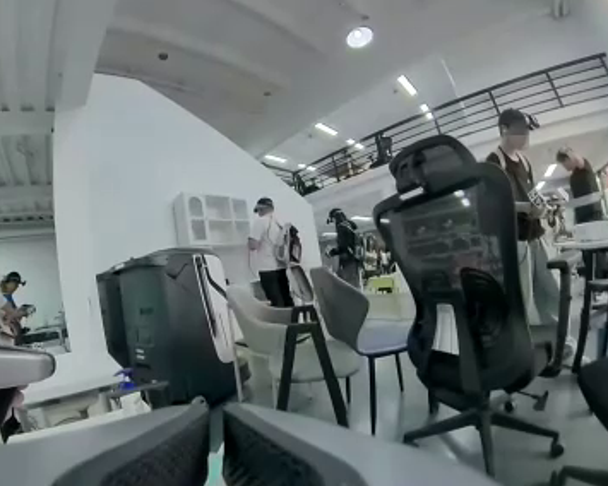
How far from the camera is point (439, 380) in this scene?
81.0 cm

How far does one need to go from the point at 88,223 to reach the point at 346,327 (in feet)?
5.610

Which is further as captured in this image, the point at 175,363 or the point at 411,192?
the point at 175,363

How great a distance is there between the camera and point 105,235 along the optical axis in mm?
2020

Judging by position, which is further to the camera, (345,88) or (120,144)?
(345,88)

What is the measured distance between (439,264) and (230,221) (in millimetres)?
2650

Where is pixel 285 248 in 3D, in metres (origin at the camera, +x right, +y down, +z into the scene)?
(-0.183, 0.058, 2.625)

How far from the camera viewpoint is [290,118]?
21.558 feet

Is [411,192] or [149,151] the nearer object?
[411,192]

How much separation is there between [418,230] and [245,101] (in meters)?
6.894

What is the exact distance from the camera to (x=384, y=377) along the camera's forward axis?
1.689 metres

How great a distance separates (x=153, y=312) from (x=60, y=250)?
796 millimetres

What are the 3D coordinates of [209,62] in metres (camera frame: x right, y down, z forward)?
(-1.749, -3.997, 4.882)

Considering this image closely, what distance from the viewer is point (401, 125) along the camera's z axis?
5.600m

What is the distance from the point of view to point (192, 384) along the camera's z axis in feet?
4.095

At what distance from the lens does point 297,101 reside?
6384mm

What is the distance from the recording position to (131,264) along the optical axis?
4.143 ft

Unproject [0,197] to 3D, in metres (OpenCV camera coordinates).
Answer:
(-3.878, -0.817, 1.925)

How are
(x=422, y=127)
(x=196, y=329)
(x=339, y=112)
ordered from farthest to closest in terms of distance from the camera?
(x=339, y=112)
(x=422, y=127)
(x=196, y=329)

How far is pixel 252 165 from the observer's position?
12.942 feet

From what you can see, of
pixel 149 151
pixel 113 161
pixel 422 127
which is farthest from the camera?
pixel 422 127

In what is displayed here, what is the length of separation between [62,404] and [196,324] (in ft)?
2.805

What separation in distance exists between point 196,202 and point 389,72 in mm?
4911
